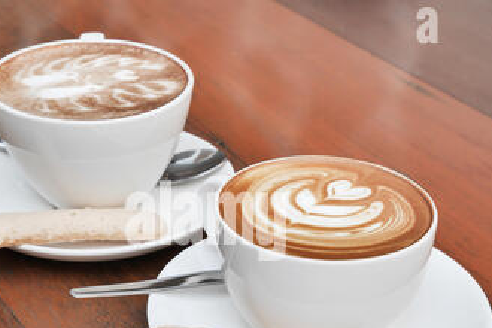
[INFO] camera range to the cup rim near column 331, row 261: 48.7 centimeters.
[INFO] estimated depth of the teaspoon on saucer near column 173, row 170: 67.7 centimeters.
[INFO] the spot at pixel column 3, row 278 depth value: 58.6 centimeters.
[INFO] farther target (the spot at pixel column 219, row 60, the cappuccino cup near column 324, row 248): The spot at pixel column 219, row 60.
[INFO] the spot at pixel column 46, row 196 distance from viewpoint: 64.8 centimeters.
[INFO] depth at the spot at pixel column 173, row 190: 67.2 centimeters.
